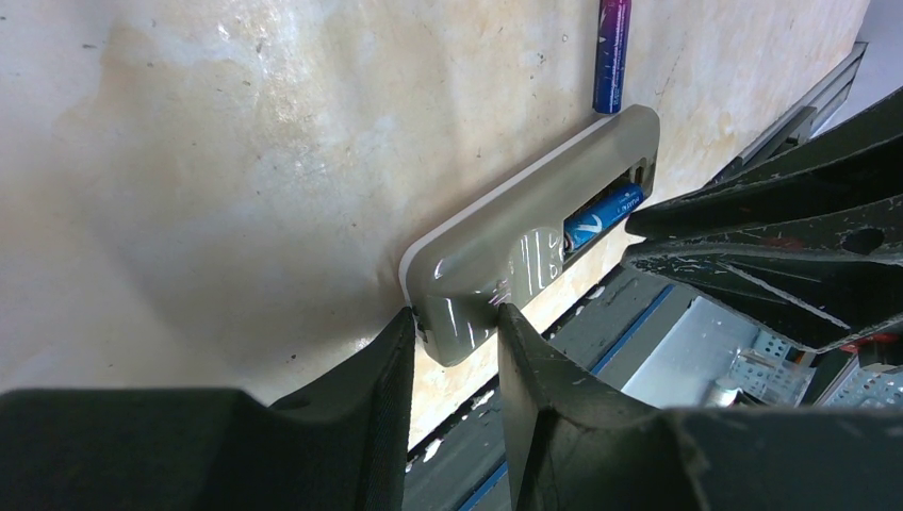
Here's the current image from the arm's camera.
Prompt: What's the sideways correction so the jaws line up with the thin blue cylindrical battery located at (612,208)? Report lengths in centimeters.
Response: Right by 6.0cm.

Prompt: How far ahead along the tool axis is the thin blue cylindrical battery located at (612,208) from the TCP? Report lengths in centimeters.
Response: 4.8cm.

